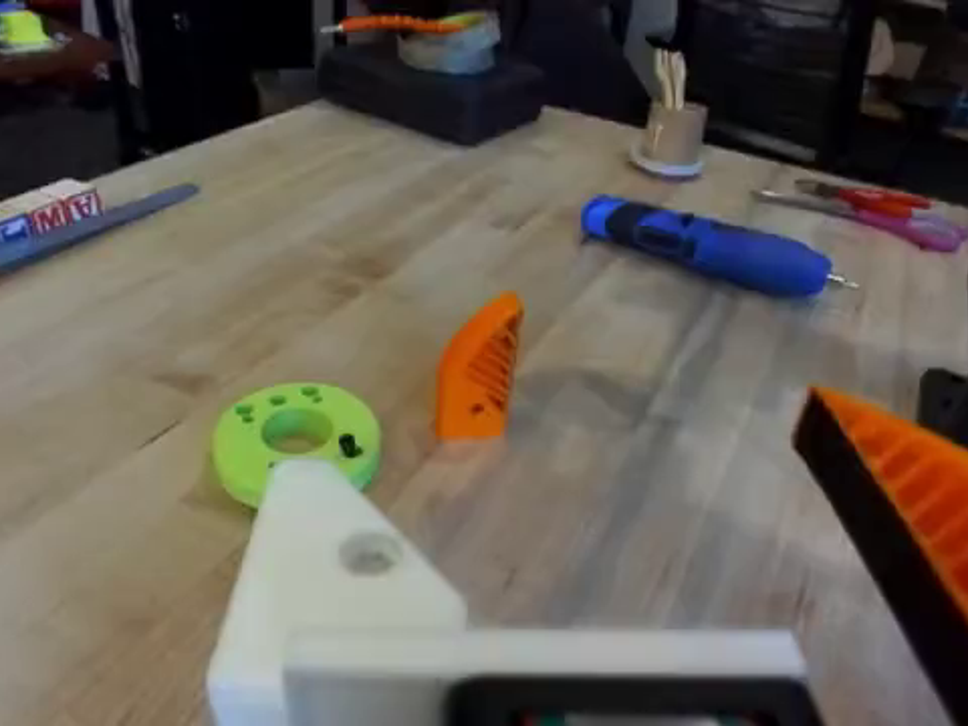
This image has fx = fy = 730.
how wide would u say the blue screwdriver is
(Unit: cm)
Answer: 4.2
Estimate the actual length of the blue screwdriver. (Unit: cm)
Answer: 24.0
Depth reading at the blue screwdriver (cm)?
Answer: 58.0
